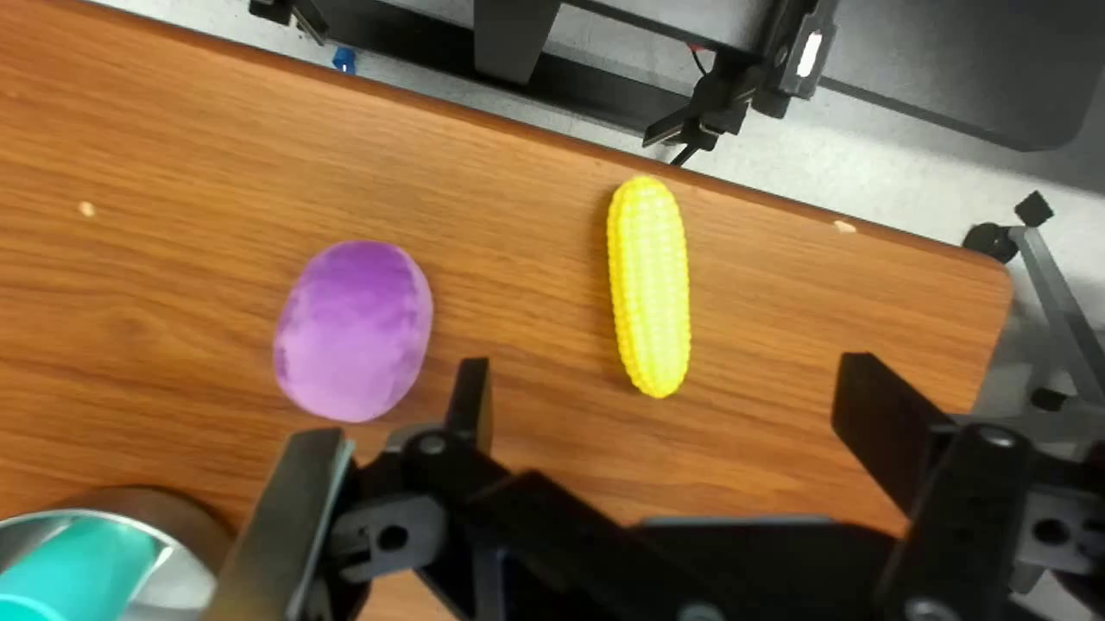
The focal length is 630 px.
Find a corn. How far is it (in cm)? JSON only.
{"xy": [650, 286], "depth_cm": 27.0}
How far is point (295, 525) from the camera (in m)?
0.094
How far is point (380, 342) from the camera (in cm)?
22.0
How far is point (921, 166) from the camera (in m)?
1.016
